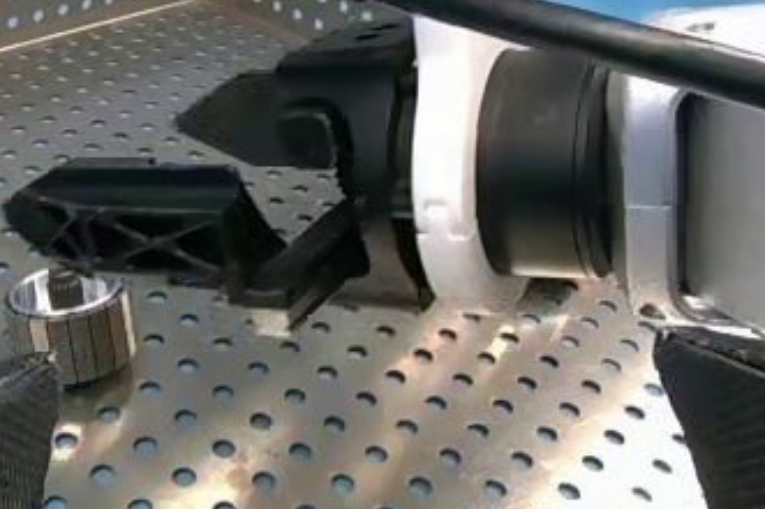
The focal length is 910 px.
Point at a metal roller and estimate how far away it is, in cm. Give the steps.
Location: (68, 315)
Edges: (11, 334), (130, 317)
Apparent size = √((130 - 11)² + (334 - 317)²) = 120 px
True size ≈ 3.5 cm
Depth = focal length · true size / apparent size = 910 · 3.5 / 120 = 26.5 cm
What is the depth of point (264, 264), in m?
0.19
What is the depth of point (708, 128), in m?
0.15
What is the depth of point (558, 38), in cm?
11.6
